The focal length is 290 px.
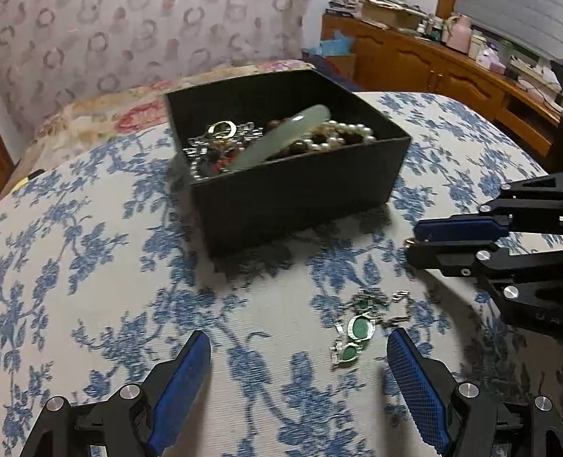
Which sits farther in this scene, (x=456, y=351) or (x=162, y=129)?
(x=162, y=129)

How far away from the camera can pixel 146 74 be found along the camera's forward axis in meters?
1.599

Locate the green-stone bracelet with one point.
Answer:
[358, 331]

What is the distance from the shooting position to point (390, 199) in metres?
0.198

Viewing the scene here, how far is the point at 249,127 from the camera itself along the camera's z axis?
0.758ft

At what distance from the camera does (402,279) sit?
6.06 inches

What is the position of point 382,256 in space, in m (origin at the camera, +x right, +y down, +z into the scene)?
(0.061, 0.016, 0.164)

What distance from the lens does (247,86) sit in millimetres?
213

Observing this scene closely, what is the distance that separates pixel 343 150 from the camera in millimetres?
136

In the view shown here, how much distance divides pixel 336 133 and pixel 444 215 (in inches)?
4.01

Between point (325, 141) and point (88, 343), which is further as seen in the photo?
point (325, 141)

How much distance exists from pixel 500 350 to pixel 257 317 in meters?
0.144

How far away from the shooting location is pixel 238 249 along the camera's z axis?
6.27 inches

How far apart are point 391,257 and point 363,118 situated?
0.099m

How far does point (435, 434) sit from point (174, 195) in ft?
0.665

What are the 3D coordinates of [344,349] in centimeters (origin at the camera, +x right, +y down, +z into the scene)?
(3.0, 5.8, 12.6)

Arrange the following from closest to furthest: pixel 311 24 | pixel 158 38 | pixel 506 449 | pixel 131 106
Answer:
pixel 506 449 → pixel 131 106 → pixel 158 38 → pixel 311 24

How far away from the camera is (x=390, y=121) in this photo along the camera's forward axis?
0.535ft
